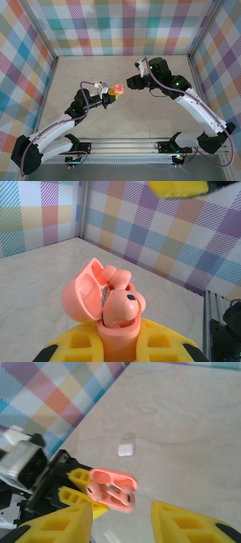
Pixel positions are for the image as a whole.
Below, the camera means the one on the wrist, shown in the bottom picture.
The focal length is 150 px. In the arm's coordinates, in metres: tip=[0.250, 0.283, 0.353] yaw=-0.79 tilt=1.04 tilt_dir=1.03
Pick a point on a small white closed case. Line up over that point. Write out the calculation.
Small white closed case: pixel (126, 450)
Where the gripper would land: (174, 531)
Gap right in the image ≈ -0.113 m
Gap up in the image ≈ 0.248 m
Image right, in the arm's axes = (cos(yaw), sin(yaw)) = (cos(-0.79), sin(-0.79)) = (0.704, -0.710)
Image up, in the arm's axes = (-sin(yaw), cos(yaw)) = (0.710, 0.704)
Move = gap right * image right + gap up * image up = -0.113 * (0.704, -0.710) + 0.248 * (0.710, 0.704) = (0.097, 0.255) m
Goal = tip + move = (0.250, 0.283) + (0.097, 0.255) = (0.347, 0.538) m
Length of the move = sqrt(0.097^2 + 0.255^2) = 0.273 m
Lined up already (within 0.02 m)? 0.273 >= 0.02, so no
